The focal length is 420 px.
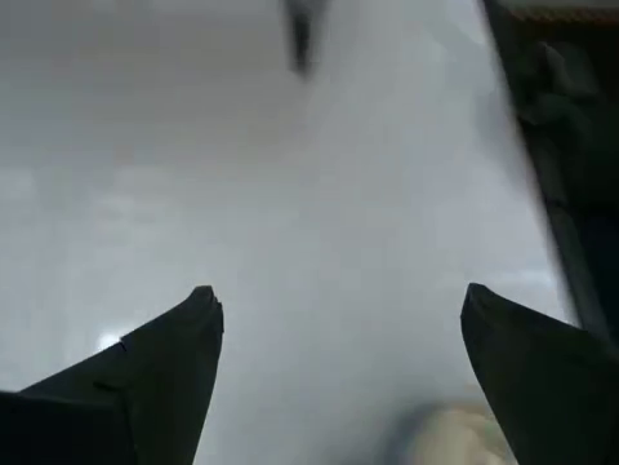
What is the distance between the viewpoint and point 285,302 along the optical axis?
0.898 feet

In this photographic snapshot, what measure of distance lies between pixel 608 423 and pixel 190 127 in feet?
0.969

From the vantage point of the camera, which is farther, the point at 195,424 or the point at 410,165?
the point at 410,165

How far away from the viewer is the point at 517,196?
33.2 centimetres

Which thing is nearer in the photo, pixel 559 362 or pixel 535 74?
pixel 559 362

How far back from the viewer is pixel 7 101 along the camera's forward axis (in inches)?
11.33

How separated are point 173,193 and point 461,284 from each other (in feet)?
0.696

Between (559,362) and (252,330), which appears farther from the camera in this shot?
(252,330)

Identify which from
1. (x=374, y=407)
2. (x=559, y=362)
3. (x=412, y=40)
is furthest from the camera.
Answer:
(x=412, y=40)

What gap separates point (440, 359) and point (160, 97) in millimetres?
272

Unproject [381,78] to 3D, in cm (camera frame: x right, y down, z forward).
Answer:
(5.9, -12.8, 34.8)

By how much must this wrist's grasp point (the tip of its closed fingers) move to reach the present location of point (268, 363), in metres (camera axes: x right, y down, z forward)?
(-0.034, 0.062, 0.150)

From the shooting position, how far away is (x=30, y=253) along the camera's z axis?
0.257 metres

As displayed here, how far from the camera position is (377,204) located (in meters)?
0.309

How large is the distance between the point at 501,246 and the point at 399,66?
17.0cm

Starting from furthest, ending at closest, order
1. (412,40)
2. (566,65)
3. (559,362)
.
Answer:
1. (412,40)
2. (566,65)
3. (559,362)

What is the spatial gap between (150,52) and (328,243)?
20.2cm

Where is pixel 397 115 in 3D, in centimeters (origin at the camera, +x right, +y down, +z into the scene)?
(7.1, -9.4, 33.8)

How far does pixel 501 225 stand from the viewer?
1.051 feet

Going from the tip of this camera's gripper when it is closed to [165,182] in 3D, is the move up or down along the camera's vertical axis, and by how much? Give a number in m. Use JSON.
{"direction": "up", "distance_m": 0.054}

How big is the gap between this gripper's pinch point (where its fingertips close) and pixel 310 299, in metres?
0.169

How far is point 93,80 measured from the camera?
304 millimetres

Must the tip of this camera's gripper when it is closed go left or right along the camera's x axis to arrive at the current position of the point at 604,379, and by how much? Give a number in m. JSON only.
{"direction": "right", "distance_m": 0.035}

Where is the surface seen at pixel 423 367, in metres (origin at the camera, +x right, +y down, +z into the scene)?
(0.075, 0.089, 0.274)

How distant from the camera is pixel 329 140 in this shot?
32.0 cm

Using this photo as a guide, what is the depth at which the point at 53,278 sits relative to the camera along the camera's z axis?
0.255 m

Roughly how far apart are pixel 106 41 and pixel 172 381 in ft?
1.070
